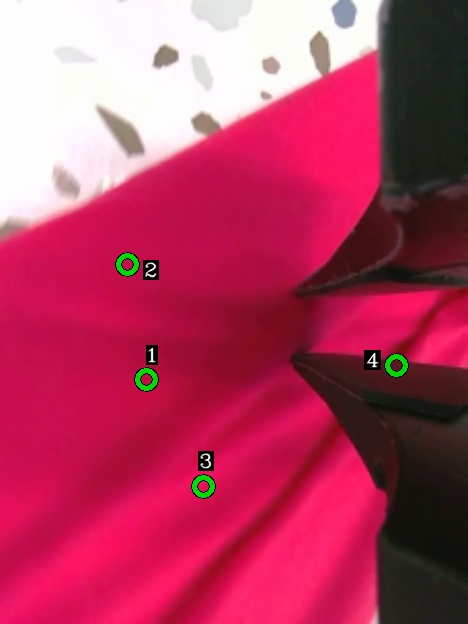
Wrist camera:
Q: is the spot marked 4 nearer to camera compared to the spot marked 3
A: yes
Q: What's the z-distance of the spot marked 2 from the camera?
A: approx. 119 millimeters
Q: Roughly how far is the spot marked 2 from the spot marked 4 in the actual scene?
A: approx. 87 millimeters
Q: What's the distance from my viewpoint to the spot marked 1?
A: approx. 124 millimeters
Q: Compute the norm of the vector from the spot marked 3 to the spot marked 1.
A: approx. 46 millimeters
